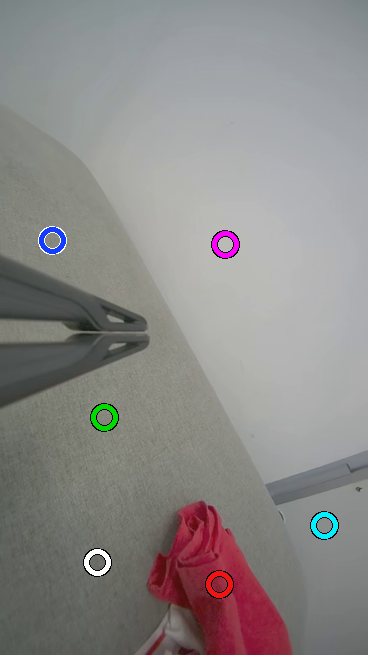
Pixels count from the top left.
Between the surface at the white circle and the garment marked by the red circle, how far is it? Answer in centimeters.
8.5 cm
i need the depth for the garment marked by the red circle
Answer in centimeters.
14.6 cm
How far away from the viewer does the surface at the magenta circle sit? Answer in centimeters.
55.7 cm
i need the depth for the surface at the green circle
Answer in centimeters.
23.5 cm
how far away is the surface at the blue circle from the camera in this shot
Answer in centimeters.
33.6 cm
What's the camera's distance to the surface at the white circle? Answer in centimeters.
16.8 cm
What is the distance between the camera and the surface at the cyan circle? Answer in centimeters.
50.5 cm
